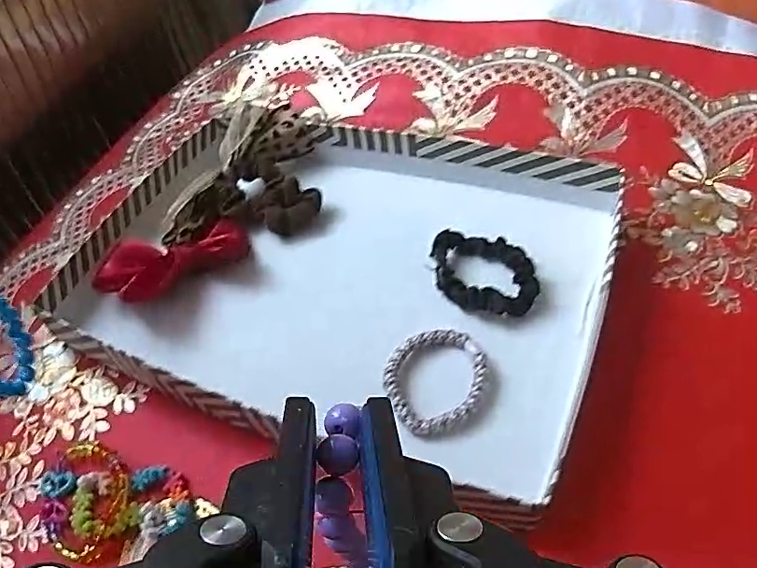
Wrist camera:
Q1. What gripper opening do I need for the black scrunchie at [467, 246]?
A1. ~6 cm

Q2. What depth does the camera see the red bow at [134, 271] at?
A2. ~36 cm

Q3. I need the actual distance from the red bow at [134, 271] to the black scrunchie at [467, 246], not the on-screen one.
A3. ~21 cm

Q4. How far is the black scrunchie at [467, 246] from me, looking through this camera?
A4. ~34 cm

